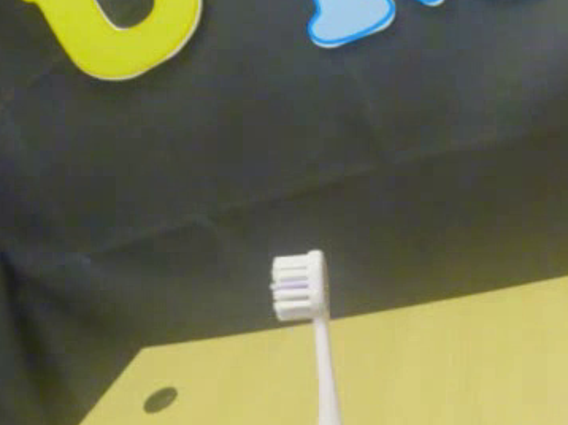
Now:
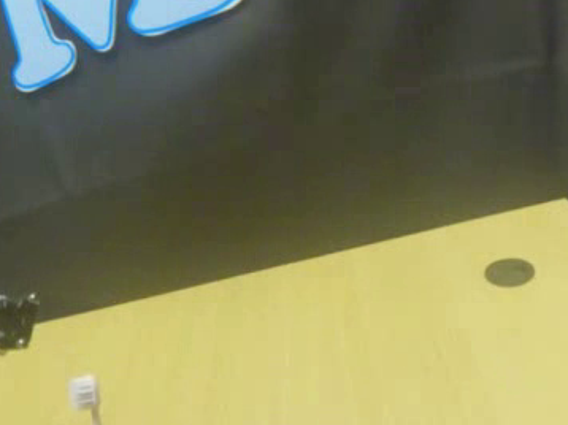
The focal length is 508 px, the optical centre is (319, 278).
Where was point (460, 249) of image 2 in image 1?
out of view
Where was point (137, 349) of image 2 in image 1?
[481, 357]
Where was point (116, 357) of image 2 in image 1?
[455, 365]
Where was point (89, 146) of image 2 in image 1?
[413, 114]
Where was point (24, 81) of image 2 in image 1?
[324, 36]
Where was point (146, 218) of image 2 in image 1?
[478, 202]
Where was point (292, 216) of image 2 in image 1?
out of view
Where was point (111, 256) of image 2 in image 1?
[426, 244]
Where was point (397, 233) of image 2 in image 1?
out of view
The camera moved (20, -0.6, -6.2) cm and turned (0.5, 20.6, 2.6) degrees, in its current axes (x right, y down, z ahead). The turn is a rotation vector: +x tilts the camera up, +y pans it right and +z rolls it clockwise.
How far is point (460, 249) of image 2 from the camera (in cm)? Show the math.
Same point in image 1: out of view, so can't triangulate
Depth ≈ 59.4 cm
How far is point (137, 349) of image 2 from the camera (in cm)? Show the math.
Same point in image 1: (481, 357)
Lens distortion: too large to triangulate
Depth ≈ 56.6 cm
